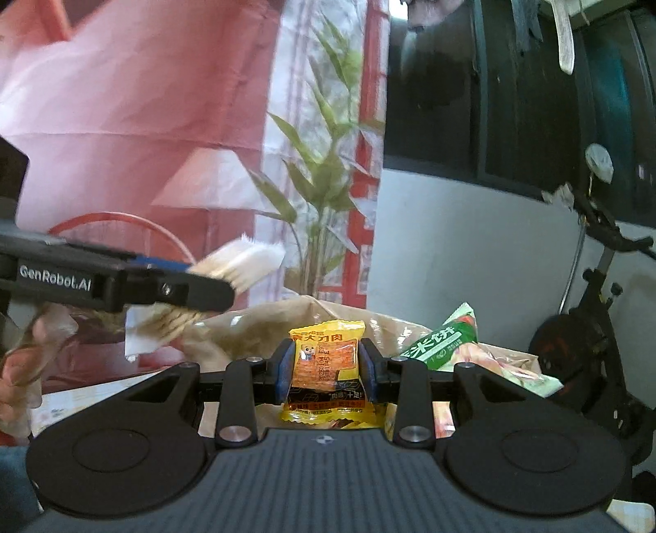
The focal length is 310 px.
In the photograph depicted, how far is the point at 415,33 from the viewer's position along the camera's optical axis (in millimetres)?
1103

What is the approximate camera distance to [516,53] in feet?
3.583

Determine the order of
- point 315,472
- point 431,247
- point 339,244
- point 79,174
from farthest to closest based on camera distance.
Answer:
point 431,247 > point 339,244 > point 79,174 > point 315,472

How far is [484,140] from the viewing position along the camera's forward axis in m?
1.183

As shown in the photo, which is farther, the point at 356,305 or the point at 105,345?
the point at 356,305

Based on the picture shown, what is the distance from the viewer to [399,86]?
3.868 feet

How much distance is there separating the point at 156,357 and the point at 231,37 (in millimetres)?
679

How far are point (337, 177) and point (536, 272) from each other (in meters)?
1.085

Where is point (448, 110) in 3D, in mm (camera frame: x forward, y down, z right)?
(1195, -746, 571)

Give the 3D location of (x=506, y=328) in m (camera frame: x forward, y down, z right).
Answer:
(1.242, 0.265, 0.851)

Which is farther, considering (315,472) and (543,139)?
(543,139)

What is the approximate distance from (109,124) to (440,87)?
4.430 ft

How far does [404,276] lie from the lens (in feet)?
3.884

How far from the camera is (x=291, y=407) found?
4.67 inches

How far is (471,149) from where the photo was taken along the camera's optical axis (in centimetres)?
123.6

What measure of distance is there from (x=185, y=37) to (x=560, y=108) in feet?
5.881

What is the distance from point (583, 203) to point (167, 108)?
52.69 inches

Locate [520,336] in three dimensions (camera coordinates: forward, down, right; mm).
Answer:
(1248, 317, 953)

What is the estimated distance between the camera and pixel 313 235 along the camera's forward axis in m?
0.741

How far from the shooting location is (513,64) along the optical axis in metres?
1.114

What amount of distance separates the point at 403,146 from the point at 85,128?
1201 millimetres

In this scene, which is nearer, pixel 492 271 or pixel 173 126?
pixel 173 126

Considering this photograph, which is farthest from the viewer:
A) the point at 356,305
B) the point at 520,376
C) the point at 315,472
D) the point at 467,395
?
the point at 356,305
